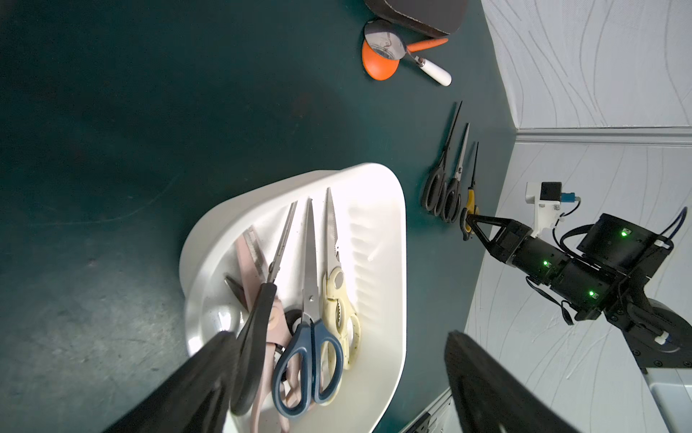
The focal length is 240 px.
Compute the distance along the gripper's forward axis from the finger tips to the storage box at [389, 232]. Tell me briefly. 4.6 inches.
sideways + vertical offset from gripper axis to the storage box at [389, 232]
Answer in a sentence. The gripper should go 1.6 inches to the right and 0.9 inches down.
